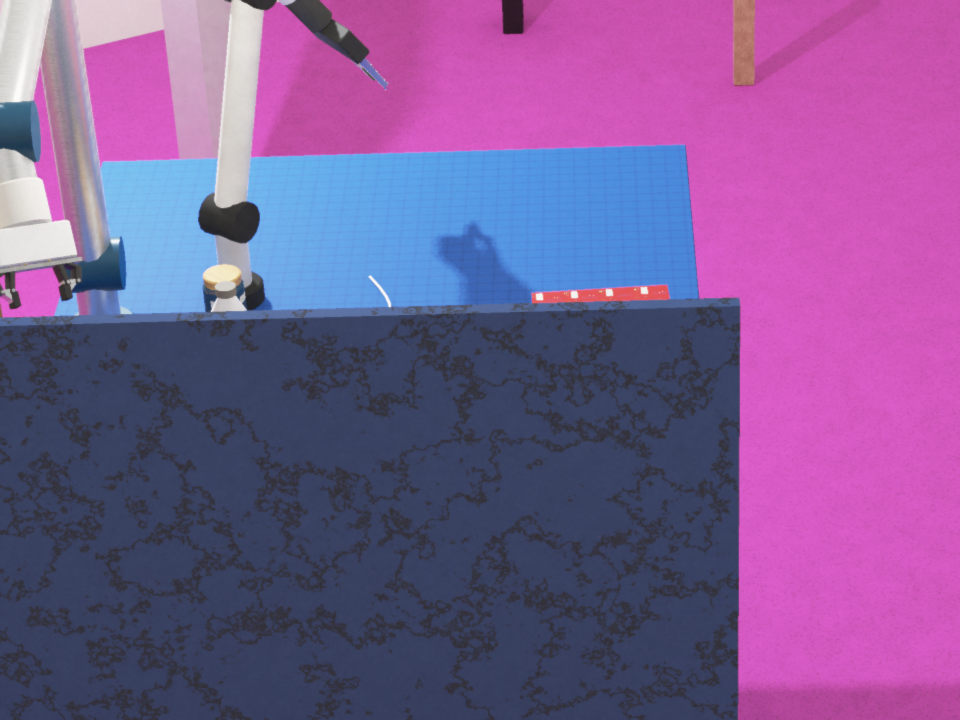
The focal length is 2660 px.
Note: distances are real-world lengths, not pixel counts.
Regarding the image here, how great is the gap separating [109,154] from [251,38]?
2771mm

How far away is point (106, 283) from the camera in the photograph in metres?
3.964

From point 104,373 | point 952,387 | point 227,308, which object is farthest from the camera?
point 952,387

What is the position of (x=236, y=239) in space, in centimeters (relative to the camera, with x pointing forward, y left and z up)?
(403.9, 37.0, 18.3)

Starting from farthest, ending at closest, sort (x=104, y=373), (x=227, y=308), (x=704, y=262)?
(x=704, y=262) → (x=227, y=308) → (x=104, y=373)

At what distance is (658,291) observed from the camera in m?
3.998

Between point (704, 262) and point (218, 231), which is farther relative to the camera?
point (704, 262)

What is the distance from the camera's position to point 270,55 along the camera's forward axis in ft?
23.362

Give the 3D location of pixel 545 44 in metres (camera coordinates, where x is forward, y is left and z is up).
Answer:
(7.099, -0.175, 0.843)

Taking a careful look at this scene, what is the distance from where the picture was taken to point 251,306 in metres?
4.110

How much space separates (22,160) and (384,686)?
2.716ft

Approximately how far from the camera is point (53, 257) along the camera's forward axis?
136.27 inches

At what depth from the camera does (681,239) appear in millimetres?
4247

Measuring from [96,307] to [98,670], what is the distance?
77.5cm

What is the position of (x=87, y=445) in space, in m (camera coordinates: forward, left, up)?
(3.206, 0.474, -0.103)

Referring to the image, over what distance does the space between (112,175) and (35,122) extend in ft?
3.435

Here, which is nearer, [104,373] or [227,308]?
[104,373]

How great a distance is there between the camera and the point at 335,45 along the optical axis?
419.4 cm

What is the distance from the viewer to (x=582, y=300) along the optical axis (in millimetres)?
3986

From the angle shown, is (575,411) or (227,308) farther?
(227,308)

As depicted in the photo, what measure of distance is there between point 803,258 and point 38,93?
2.166 m

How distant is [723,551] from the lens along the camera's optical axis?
10.709 feet

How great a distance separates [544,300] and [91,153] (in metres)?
0.706
